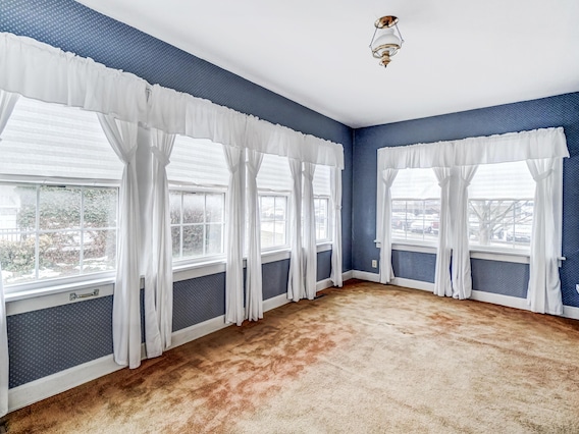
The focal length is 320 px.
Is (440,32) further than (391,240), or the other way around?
(391,240)

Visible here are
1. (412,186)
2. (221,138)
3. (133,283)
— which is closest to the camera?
(133,283)

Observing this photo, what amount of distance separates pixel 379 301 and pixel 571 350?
1912 millimetres

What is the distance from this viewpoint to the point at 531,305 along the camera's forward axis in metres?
4.05

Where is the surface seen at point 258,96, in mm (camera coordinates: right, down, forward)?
(-365, -1404, 3660)

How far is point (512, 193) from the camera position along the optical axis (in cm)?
426

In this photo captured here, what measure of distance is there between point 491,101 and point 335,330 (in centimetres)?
354

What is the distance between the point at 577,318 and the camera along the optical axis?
382 centimetres

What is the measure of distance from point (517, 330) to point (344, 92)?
10.8 feet

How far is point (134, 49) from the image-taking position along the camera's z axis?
249 cm

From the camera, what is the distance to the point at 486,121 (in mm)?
4419

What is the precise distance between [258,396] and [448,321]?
2513 mm

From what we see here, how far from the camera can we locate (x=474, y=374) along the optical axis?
98.9 inches

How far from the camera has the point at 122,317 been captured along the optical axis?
2350mm

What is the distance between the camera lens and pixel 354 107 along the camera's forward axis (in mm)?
4493

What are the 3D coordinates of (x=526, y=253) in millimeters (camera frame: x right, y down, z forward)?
(3021, 463, 4159)

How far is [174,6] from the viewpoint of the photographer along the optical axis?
7.37ft

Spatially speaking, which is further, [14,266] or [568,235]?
[568,235]

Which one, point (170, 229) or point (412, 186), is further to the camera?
point (412, 186)

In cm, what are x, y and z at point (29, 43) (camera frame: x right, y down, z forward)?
(-161, -107, 189)

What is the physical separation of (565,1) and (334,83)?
6.46 ft

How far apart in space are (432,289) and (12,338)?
489 centimetres

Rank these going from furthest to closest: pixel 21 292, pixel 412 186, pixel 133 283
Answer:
pixel 412 186
pixel 133 283
pixel 21 292
